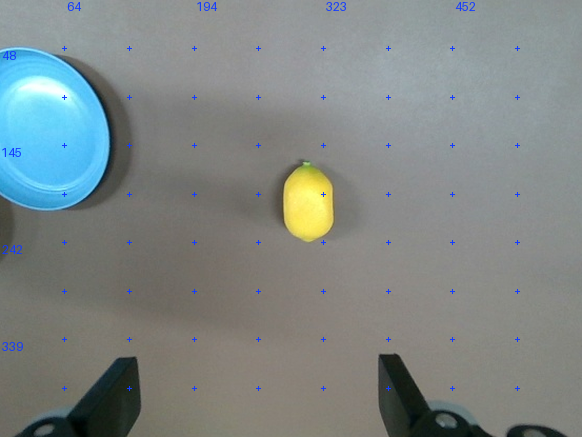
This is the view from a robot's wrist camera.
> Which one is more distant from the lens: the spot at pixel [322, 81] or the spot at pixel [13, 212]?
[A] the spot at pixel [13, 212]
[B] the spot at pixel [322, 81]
A
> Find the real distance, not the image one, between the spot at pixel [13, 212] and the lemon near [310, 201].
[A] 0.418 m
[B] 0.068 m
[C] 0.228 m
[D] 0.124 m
A
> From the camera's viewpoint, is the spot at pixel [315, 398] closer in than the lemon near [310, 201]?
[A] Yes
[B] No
B
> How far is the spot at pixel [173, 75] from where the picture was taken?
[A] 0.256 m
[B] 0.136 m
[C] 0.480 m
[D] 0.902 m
C
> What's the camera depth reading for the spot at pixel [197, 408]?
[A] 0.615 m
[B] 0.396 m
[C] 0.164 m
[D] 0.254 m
A
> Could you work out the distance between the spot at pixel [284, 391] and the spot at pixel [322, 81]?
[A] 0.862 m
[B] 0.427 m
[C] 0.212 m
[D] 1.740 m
B
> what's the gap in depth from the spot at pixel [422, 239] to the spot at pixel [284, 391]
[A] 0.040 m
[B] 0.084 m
B
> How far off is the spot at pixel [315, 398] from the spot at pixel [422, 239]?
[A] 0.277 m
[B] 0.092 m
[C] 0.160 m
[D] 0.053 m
A
